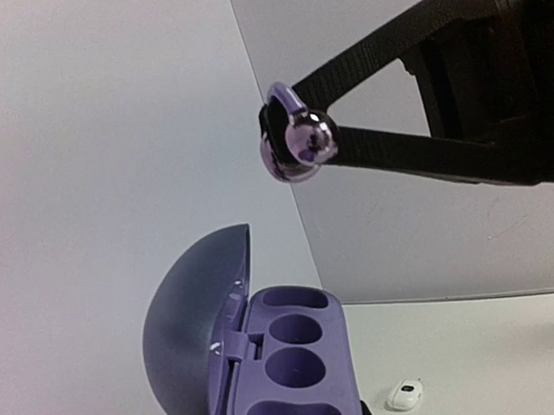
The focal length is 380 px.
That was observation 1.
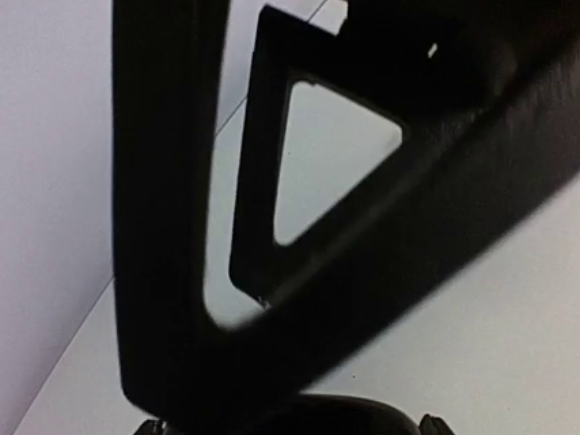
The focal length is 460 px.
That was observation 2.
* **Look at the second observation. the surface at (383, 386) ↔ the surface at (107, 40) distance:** 53 centimeters
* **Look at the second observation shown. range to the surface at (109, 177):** 61 centimeters
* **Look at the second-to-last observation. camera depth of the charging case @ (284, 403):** 7 centimeters
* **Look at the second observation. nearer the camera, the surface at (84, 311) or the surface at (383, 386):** the surface at (383, 386)
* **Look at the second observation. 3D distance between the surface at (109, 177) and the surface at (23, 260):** 17 centimeters
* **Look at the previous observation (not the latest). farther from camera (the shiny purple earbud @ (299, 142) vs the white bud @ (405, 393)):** the white bud
